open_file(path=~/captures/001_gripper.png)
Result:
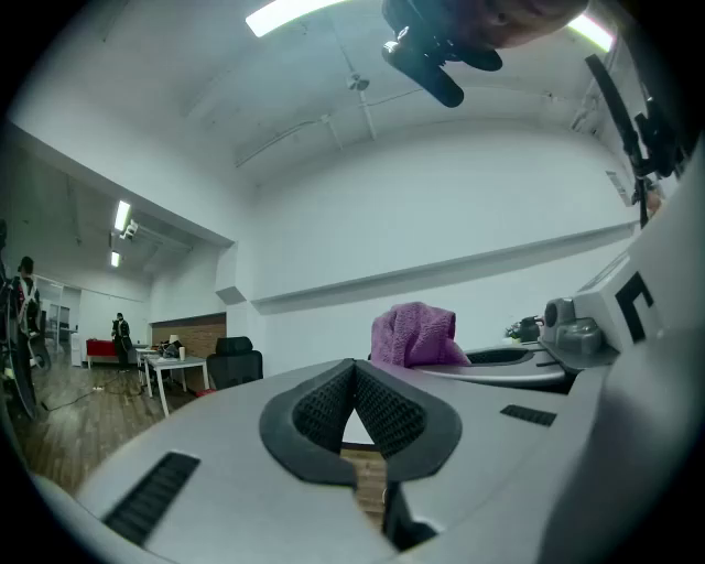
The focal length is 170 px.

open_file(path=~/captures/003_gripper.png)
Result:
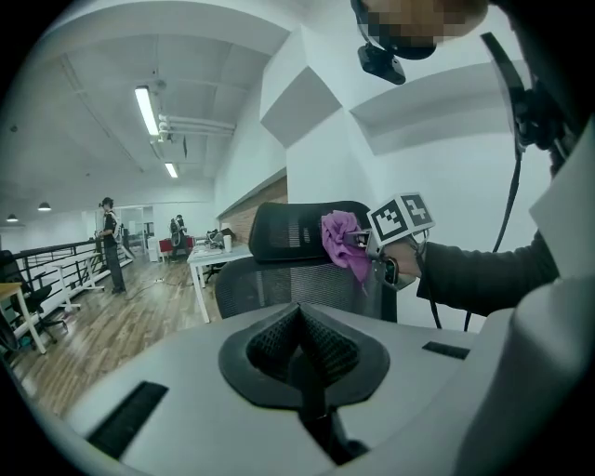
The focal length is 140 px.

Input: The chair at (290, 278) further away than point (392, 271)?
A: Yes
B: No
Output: A
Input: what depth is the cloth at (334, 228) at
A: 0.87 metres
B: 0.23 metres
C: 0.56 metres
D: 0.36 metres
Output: D
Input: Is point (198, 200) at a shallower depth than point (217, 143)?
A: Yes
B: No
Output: B
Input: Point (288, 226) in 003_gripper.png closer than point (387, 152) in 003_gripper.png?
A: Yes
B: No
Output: A
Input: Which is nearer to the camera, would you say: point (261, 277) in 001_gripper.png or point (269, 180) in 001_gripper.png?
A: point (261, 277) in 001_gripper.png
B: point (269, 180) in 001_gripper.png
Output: A
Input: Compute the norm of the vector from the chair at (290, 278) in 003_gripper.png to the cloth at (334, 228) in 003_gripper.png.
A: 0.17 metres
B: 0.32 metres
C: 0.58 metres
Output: A
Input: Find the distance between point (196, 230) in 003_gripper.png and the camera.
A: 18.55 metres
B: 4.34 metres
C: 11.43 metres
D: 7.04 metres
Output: B
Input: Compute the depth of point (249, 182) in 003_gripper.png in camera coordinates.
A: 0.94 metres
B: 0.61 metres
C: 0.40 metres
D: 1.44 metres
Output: D
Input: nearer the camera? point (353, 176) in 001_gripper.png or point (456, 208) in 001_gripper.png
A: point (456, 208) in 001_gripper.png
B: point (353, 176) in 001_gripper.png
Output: A
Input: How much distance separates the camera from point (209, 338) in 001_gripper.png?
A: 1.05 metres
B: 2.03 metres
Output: B
